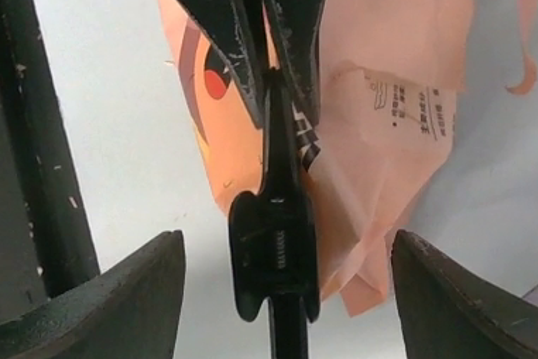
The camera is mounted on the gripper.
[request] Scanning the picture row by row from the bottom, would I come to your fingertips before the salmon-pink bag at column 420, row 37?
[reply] Yep.
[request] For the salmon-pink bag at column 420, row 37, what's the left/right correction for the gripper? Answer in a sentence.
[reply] The horizontal offset in the image from the tool tip to the salmon-pink bag at column 420, row 37 is 5.5 cm to the right.
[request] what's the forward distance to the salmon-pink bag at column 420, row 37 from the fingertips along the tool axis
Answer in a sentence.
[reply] Ignoring sideways offset, the salmon-pink bag at column 420, row 37 is ahead of the fingertips along the gripper's pointing direction by 11.0 cm.
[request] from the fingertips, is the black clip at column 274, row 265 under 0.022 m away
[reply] Yep
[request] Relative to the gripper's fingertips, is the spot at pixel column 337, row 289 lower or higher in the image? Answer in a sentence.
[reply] In the image, the spot at pixel column 337, row 289 appears lower than the gripper's fingertips.
